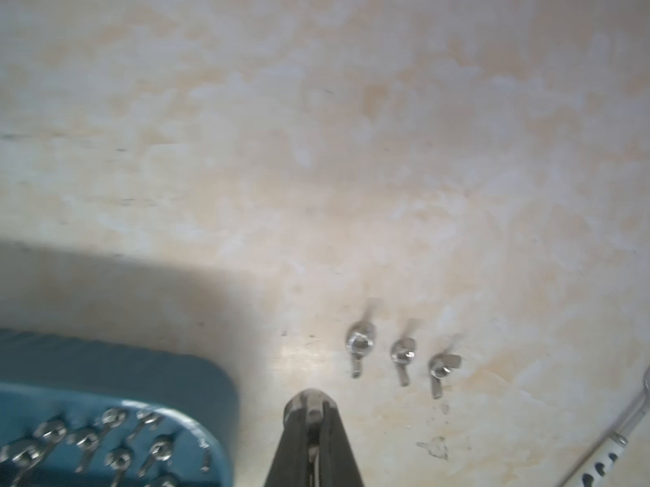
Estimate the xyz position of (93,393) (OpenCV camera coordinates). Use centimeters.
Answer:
(-11.5, 6.9, 12.8)

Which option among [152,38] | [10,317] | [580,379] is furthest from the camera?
[580,379]

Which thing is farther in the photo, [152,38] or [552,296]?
[552,296]

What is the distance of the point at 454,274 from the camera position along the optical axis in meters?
0.194

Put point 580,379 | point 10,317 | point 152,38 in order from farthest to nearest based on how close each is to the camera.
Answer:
point 580,379
point 10,317
point 152,38

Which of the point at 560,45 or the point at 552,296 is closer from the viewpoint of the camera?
the point at 560,45

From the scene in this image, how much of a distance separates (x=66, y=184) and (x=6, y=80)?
61mm

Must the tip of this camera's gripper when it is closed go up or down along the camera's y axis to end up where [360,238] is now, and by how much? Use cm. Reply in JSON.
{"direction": "up", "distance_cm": 5.7}

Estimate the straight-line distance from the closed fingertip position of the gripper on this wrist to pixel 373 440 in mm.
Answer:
160

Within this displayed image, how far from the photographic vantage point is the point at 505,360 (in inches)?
8.22

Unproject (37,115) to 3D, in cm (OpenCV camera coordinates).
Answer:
(-17.7, -7.3, 16.2)

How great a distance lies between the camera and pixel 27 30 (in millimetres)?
154

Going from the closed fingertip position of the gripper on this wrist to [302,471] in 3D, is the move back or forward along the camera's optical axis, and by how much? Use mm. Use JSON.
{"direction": "back", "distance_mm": 30}

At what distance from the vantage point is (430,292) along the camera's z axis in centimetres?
19.6

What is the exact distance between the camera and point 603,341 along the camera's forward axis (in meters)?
0.210

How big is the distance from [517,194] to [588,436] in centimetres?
20.0

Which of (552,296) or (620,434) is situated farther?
(620,434)

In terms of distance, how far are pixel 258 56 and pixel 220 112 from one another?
0.124 ft

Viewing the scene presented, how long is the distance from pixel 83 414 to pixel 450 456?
0.963ft

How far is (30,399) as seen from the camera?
196 mm

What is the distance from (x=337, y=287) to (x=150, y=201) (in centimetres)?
13.6

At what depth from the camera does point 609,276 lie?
20.0cm

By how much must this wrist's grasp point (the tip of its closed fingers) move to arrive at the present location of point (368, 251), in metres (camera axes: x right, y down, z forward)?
(0.028, -0.048, 0.095)

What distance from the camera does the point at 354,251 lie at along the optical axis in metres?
0.188

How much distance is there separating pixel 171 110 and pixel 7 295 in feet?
0.563

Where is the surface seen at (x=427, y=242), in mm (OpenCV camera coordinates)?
(69, 0, 189)

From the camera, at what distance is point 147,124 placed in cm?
16.6
